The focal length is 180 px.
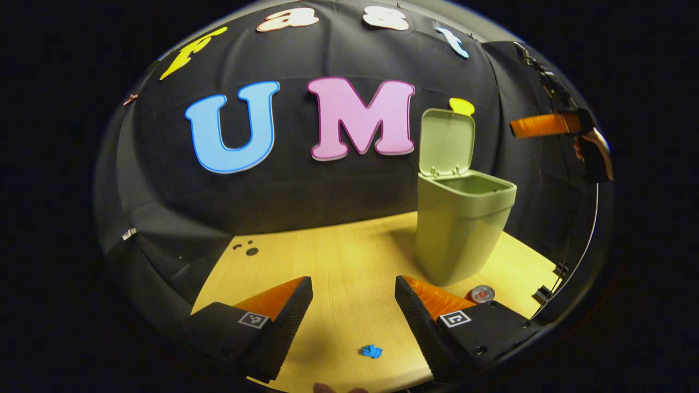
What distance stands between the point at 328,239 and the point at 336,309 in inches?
12.27

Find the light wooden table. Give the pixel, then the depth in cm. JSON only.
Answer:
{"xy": [338, 256], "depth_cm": 52.3}

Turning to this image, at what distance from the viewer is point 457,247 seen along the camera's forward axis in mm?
295

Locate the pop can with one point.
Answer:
(483, 294)

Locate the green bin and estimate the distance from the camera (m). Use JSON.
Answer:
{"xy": [464, 229], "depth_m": 0.271}

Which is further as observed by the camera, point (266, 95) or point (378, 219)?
point (378, 219)

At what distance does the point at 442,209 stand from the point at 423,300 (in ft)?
0.867

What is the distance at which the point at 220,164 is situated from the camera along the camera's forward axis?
411 millimetres

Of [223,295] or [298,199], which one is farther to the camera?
[298,199]

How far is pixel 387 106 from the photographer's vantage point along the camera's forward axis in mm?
455

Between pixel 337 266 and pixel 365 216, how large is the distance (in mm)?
269

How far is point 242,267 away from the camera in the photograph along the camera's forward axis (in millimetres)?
467

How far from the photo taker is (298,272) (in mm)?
460

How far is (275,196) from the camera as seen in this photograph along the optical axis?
0.549 m

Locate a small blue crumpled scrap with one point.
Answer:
[371, 350]

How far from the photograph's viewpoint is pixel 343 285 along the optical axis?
16.05 inches

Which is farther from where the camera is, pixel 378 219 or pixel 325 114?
pixel 378 219

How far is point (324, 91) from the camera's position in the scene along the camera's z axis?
1.301 ft

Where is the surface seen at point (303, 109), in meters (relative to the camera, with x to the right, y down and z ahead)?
(-0.126, -0.286, 0.414)

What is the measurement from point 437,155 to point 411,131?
0.553ft

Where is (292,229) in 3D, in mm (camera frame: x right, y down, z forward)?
(-228, 133, 665)
